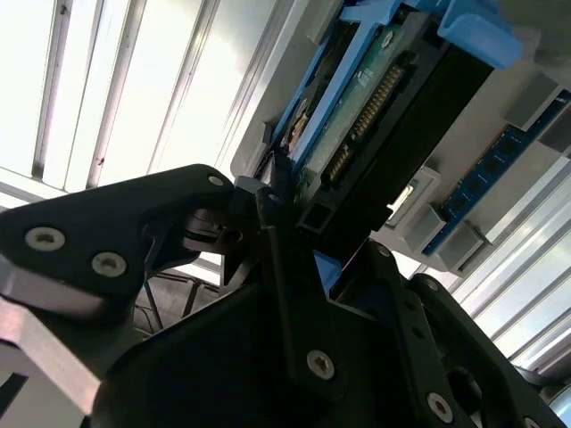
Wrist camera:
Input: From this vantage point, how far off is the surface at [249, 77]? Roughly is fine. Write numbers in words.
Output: twenty-three centimetres
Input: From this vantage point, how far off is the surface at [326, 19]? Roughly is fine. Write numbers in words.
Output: nineteen centimetres
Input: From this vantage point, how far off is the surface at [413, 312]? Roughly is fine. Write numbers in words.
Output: nine centimetres
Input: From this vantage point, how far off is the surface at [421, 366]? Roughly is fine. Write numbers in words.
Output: seven centimetres
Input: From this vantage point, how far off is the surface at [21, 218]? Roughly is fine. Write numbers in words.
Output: seven centimetres
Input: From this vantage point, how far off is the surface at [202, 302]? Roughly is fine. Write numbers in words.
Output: one hundred forty-five centimetres
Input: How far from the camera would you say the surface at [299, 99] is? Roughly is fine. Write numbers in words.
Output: twenty centimetres
